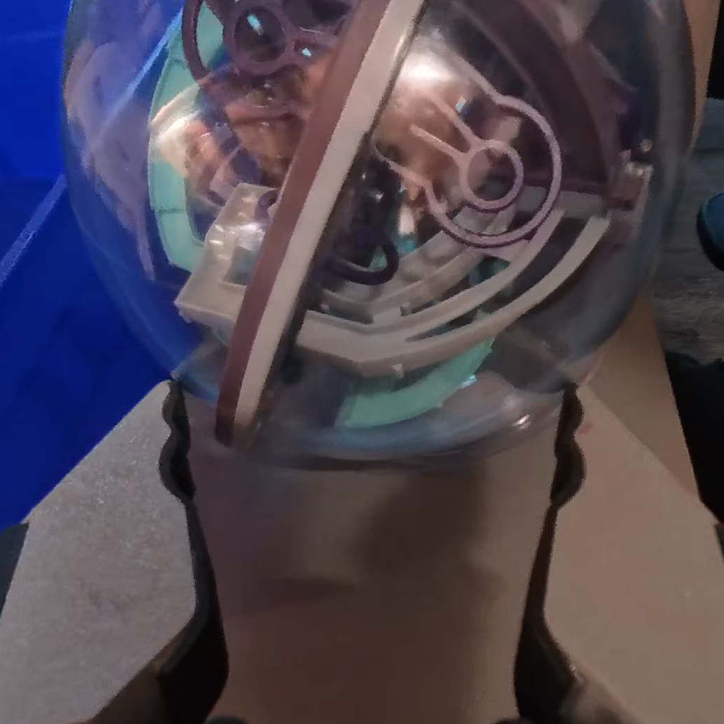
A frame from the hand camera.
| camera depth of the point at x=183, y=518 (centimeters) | 8.6 |
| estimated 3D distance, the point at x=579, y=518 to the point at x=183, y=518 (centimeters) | 6.2 |
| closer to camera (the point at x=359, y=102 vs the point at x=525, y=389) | point at x=359, y=102 |
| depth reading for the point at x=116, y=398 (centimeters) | 20.1 |
